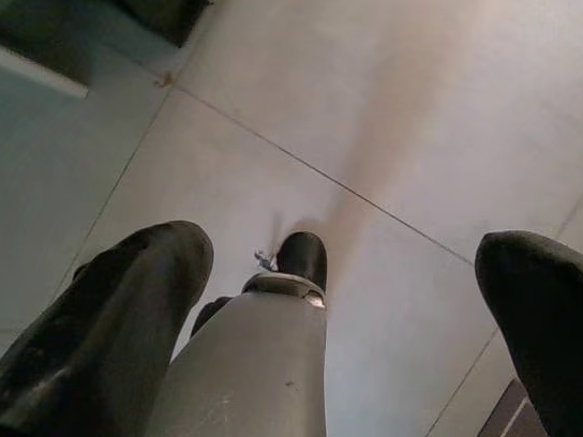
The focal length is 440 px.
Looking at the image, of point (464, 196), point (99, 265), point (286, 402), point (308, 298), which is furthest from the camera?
point (464, 196)

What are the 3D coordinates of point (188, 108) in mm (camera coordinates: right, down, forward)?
(-148, -158, 625)

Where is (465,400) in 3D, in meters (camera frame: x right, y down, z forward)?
(0.247, 0.258, 0.610)

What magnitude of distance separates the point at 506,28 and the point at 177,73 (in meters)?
0.461

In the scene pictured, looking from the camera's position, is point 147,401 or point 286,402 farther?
point 286,402

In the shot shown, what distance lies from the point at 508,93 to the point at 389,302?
0.334m

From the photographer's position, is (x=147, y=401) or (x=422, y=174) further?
(x=422, y=174)

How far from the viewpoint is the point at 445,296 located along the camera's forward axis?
0.606 meters

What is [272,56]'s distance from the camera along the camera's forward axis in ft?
2.004

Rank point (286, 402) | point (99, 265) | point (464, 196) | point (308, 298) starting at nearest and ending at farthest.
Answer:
point (99, 265)
point (286, 402)
point (308, 298)
point (464, 196)

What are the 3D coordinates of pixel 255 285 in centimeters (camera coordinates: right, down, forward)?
(-3.2, 6.1, 39.7)

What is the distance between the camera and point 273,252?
63.6 cm

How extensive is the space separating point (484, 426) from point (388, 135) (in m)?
0.434

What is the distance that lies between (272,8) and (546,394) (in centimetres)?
62.2

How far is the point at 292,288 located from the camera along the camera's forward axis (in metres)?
0.380

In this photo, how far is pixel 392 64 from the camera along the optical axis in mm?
597

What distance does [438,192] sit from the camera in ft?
1.989

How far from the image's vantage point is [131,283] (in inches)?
2.72

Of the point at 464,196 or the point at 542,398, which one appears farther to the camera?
the point at 464,196

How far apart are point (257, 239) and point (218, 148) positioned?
14.3 cm

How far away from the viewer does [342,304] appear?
0.625 m

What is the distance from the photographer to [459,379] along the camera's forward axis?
0.610 metres

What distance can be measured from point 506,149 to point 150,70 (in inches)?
20.25
